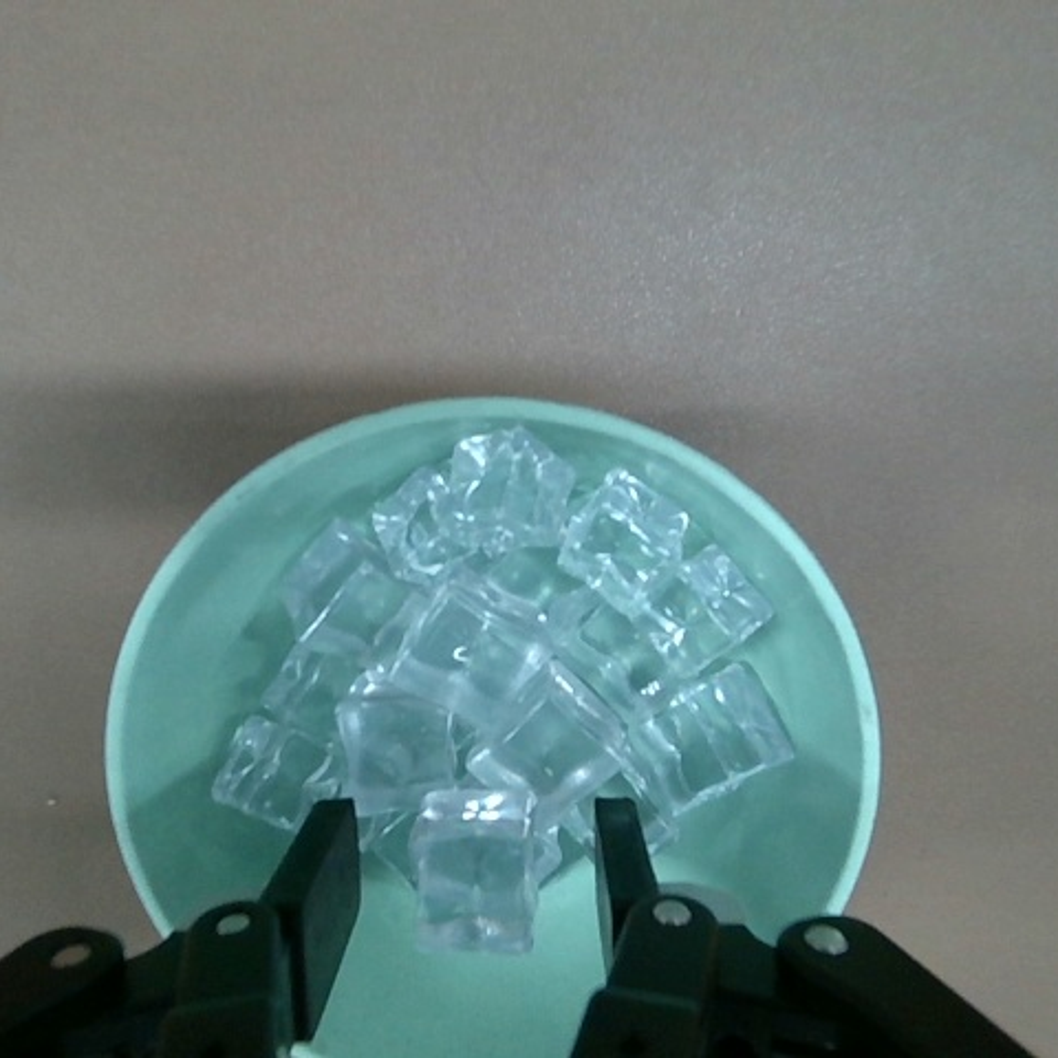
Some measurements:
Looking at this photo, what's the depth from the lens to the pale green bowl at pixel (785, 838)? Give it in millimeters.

Roughly 160 mm.

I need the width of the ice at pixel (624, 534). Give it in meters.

0.021 m or so.

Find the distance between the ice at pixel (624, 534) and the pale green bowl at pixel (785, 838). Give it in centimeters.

Roughly 6.5 cm in a straight line.

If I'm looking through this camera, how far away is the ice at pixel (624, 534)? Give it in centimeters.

16.1 cm or so.

